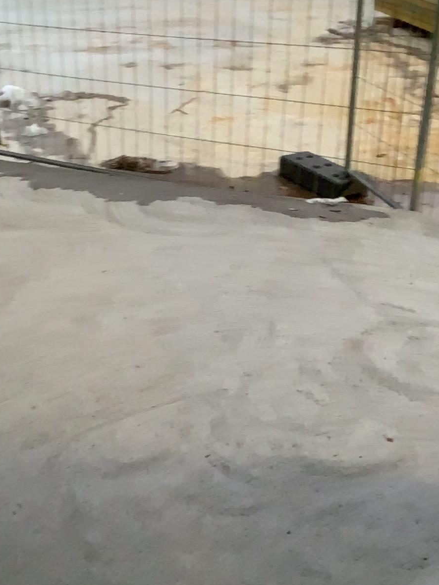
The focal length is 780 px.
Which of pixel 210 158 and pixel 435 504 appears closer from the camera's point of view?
pixel 435 504

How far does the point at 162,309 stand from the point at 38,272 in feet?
2.31

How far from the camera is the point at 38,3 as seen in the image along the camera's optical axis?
460cm

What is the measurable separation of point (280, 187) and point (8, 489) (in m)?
2.74

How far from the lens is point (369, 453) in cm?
221

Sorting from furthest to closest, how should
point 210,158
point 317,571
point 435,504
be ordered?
point 210,158, point 435,504, point 317,571

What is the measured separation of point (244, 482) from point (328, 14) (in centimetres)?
267

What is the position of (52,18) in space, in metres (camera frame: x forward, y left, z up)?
(4.60, 1.01, 1.66)

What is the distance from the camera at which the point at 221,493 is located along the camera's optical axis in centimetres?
205

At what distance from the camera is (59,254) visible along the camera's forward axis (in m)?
3.61

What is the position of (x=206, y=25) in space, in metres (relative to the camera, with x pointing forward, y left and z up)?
(4.22, 0.07, 1.46)

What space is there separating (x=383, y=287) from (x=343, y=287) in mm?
161

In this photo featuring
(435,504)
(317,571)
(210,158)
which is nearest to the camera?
(317,571)

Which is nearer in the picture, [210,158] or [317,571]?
[317,571]

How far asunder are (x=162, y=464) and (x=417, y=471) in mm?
677

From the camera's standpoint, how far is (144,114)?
4618 mm

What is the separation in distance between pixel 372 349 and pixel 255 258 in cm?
93

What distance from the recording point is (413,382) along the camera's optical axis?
255 centimetres

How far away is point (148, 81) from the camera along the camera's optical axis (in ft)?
14.8

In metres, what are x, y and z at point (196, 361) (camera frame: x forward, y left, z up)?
(2.69, 0.08, -0.23)

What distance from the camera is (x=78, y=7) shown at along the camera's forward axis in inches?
178

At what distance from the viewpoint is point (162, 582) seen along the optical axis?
177cm
